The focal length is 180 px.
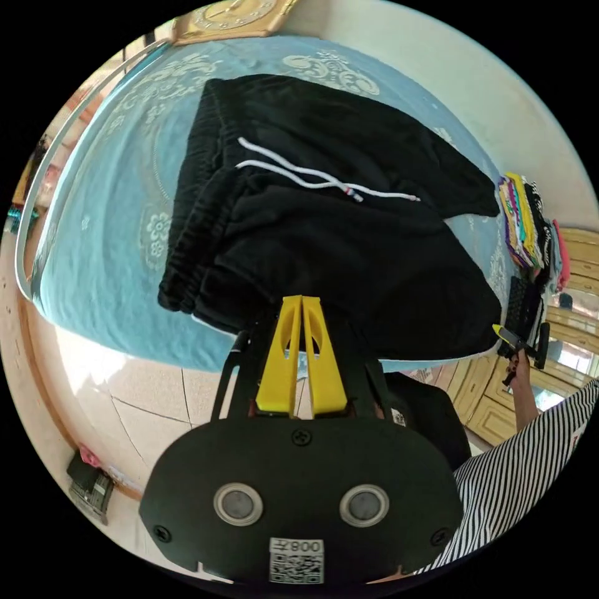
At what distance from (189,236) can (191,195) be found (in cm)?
8.4

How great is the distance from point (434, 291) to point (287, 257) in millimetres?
355

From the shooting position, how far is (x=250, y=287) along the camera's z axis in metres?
0.247

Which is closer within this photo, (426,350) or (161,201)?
(161,201)

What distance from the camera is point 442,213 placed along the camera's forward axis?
0.352 metres

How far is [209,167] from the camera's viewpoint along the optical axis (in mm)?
216

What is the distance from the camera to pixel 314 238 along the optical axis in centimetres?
26.6

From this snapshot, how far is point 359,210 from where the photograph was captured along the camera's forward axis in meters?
0.274

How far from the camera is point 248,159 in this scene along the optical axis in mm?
225

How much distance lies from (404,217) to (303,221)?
0.225 m

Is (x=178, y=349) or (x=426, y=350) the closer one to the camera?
(x=178, y=349)

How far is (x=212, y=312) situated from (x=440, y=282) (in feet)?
1.611

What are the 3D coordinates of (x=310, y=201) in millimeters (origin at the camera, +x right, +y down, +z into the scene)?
(13, -162, 246)

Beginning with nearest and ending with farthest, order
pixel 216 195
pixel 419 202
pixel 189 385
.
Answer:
1. pixel 216 195
2. pixel 419 202
3. pixel 189 385

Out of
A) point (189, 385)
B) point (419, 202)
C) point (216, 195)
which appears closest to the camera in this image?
point (216, 195)

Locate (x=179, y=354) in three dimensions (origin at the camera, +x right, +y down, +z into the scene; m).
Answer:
(-0.220, 0.089, 0.263)

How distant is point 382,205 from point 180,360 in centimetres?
48.8

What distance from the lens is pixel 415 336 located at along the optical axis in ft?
1.165

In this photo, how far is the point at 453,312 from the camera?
377 mm

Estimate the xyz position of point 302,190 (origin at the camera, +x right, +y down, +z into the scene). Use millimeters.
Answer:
(1, -193, 260)

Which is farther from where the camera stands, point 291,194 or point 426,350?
point 426,350

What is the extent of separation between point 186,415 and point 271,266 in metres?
1.557

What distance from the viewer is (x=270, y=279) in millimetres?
251
